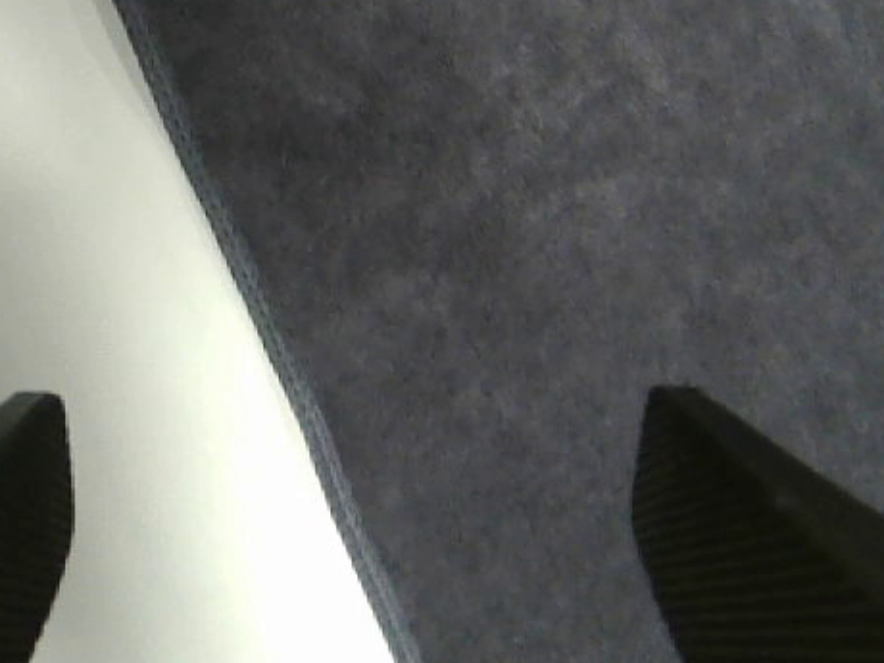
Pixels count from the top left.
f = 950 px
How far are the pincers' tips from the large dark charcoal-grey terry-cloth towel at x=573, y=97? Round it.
14 cm
